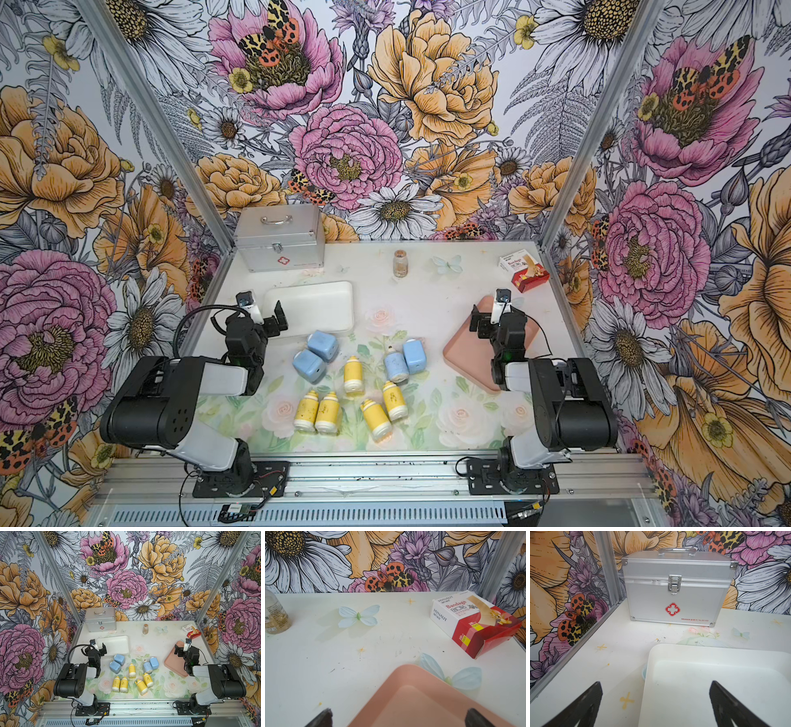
To bring the tool in line with the pink box near column 410, row 716, nudge it right.
Only counting the approach direction, the pink box near column 410, row 716 is forward of the fingertip plane by 5.3 centimetres.
